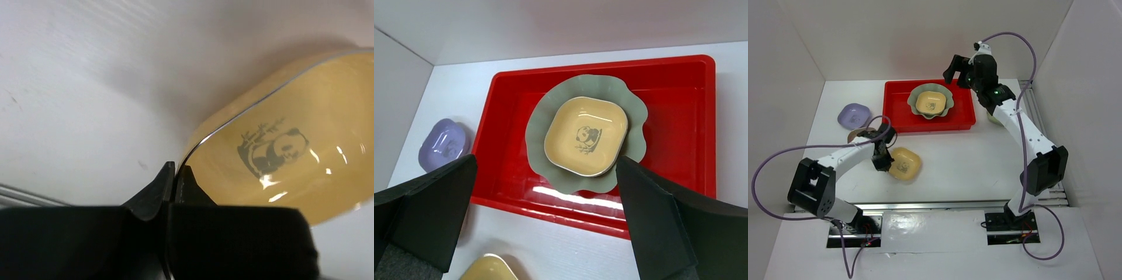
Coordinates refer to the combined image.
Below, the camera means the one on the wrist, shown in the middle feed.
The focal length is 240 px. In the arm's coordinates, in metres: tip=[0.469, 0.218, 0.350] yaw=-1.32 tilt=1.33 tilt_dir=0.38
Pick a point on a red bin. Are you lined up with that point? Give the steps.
Red bin: at (679, 119)
Spot straight below the gripper: (633, 211)
Offset right in the picture: about 0.099 m
Offset up in the picture: about 0.151 m
Picture right, in the arm's axes = (cos(yaw), sin(yaw)) = (cos(-1.32), sin(-1.32)) = (0.248, -0.969)
Picture up, in the arm's axes = (-sin(yaw), cos(yaw)) = (0.969, 0.248)
Move = offset right * picture right + offset up * picture up = 0.099 * (0.248, -0.969) + 0.151 * (0.969, 0.248) = (0.171, -0.058) m
Goal = tip + move = (0.469, 0.218) + (0.171, -0.058) = (0.640, 0.160) m
Length of the move = sqrt(0.171^2 + (-0.058)^2) = 0.181 m
Lined up (within 0.02 m)? 0.181 >= 0.02, so no
